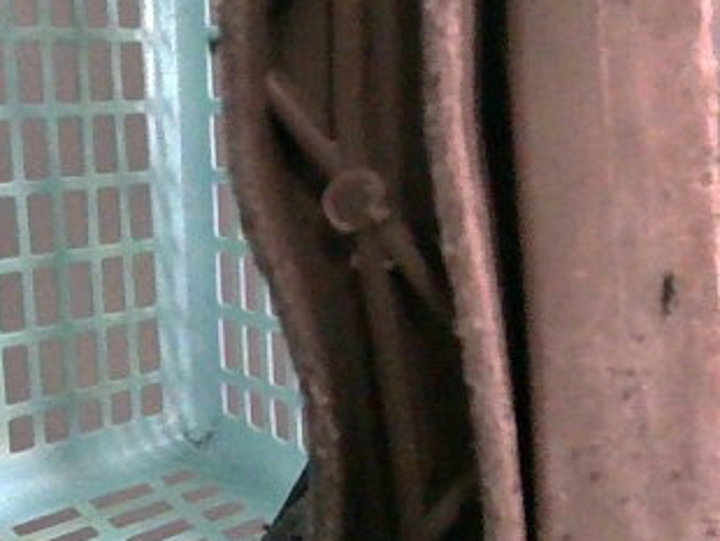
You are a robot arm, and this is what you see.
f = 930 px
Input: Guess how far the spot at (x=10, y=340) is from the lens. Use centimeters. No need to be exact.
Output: around 33 centimeters
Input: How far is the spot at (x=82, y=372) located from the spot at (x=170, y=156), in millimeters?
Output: around 88 millimeters
